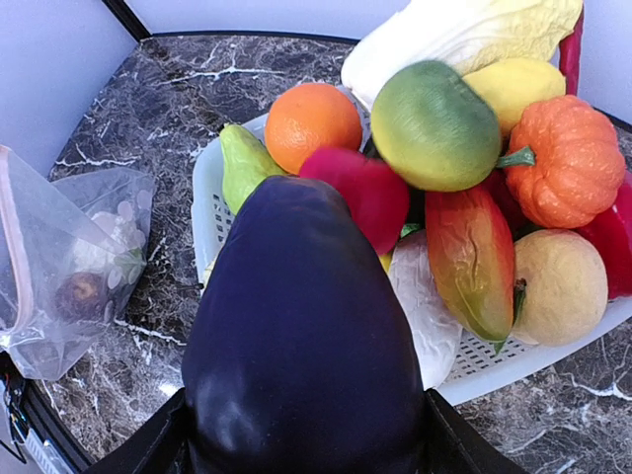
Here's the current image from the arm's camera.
Q1. What's the horizontal offset of the green pear seen at <249, 163> from the tool tip in this view? Give it in centimeters.
A1. left: 4.7

Q2. Depth of the green pear seen at <249, 163> from the viewer? Give it in centimeters. Number only.
A2. 26.5

Q3. up/down in my cam frame to face the green pear seen at <249, 163>
A3. up

